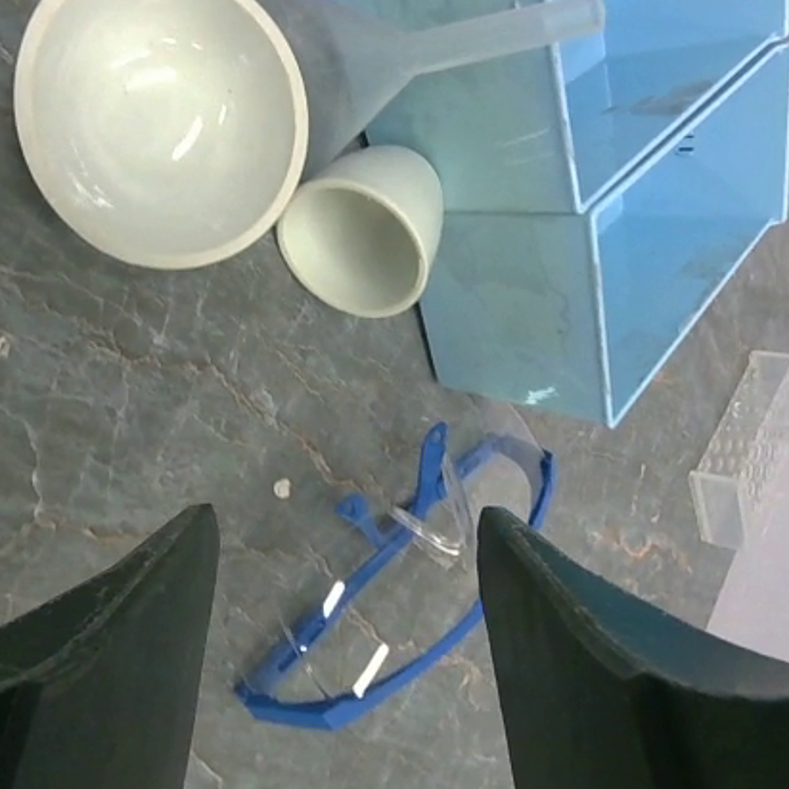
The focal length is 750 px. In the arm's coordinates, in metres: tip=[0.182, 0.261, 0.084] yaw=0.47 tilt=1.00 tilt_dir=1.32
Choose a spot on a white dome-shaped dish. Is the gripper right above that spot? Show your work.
White dome-shaped dish: at (161, 110)
Where the gripper would land: (147, 461)
Offset right in the picture ≈ -0.002 m
Offset up in the picture ≈ 0.086 m
Picture right, in the arm's axes = (cos(yaw), sin(yaw)) = (cos(0.47), sin(0.47)) = (0.892, 0.453)
Picture up, in the arm's axes = (-sin(yaw), cos(yaw)) = (-0.453, 0.892)
Move = offset right · picture right + offset up · picture up = -0.002 · (0.892, 0.453) + 0.086 · (-0.453, 0.892) = (-0.041, 0.076) m
New position = tip + move = (0.182, 0.261) + (-0.041, 0.076) = (0.141, 0.337) m
Length of the move = √((-0.041)² + 0.076²) = 0.086 m
Lined up (within 0.02 m)? 0.086 ≥ 0.02, so no
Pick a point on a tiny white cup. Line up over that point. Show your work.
Tiny white cup: at (357, 234)
Where the gripper would land: (147, 461)
Offset right in the picture ≈ 0.061 m
Offset up in the picture ≈ 0.061 m
Picture right, in the arm's axes = (cos(yaw), sin(yaw)) = (cos(0.47), sin(0.47)) = (0.892, 0.453)
Picture up, in the arm's axes = (-sin(yaw), cos(yaw)) = (-0.453, 0.892)
Move = offset right · picture right + offset up · picture up = 0.061 · (0.892, 0.453) + 0.061 · (-0.453, 0.892) = (0.027, 0.082) m
New position = tip + move = (0.182, 0.261) + (0.027, 0.082) = (0.209, 0.343) m
Length of the move = √(0.027² + 0.082²) = 0.086 m
Lined up already (within 0.02 m)? 0.086 ≥ 0.02, so no
